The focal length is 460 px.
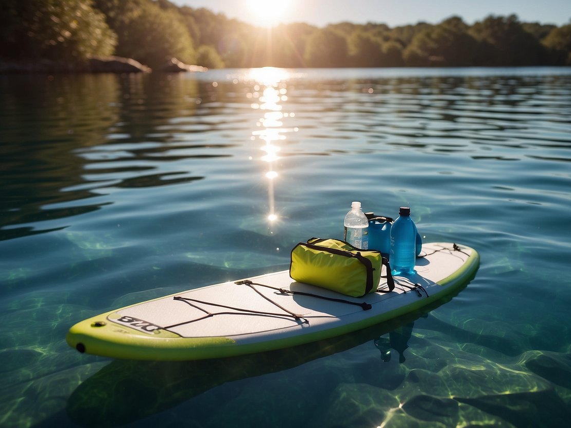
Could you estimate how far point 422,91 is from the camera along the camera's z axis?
33.0m

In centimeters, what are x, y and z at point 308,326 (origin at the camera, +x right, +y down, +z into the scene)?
(18, 91, 374)

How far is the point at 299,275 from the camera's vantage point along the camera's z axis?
4381 mm

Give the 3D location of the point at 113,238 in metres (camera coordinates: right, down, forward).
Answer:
(-2.33, 0.34, 6.33)

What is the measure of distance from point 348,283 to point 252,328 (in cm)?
97

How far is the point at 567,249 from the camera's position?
232 inches

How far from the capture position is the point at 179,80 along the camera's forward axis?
50.5 m

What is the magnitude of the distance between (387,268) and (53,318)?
3.12 metres

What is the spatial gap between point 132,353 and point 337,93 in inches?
1206

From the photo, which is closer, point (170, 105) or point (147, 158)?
point (147, 158)

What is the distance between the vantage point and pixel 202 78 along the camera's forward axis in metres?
57.7

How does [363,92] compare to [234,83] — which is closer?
[363,92]

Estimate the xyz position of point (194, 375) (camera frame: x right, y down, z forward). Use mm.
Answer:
(-682, 1213, 3494)

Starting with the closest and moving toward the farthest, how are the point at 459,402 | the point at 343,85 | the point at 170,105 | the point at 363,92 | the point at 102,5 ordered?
the point at 459,402 → the point at 170,105 → the point at 363,92 → the point at 343,85 → the point at 102,5

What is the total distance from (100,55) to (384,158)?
57.4 metres

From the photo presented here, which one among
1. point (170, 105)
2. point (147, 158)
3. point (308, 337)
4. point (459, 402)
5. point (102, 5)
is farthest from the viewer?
point (102, 5)

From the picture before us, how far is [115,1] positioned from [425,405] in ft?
283

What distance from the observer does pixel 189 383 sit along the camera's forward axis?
3.40 meters

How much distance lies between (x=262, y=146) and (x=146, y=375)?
10129 millimetres

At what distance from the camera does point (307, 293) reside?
165 inches

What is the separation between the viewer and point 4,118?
56.7ft

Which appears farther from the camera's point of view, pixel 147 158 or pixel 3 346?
pixel 147 158

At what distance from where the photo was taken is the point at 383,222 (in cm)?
474
